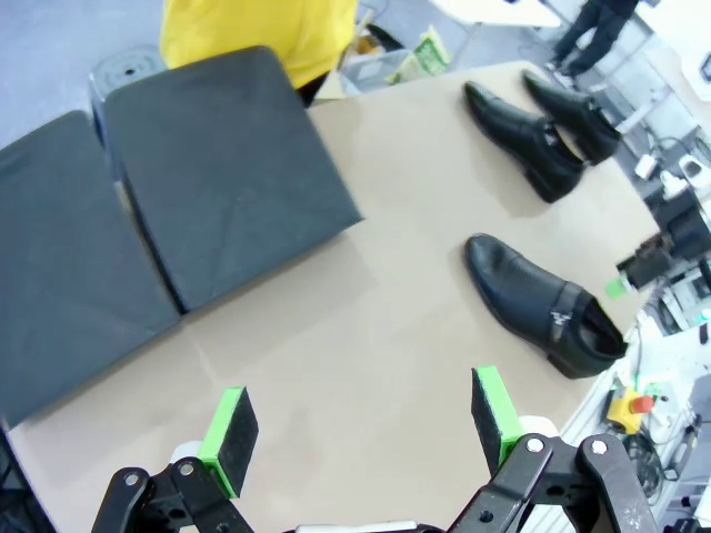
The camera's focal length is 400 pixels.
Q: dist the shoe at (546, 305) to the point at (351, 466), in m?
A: about 0.31 meters
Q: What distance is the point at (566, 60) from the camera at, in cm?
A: about 277 centimeters
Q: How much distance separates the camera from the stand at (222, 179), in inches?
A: about 15 inches
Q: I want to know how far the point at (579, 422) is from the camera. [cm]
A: about 67 centimeters
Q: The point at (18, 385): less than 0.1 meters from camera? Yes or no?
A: no
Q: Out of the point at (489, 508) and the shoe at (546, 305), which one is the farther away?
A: the shoe at (546, 305)
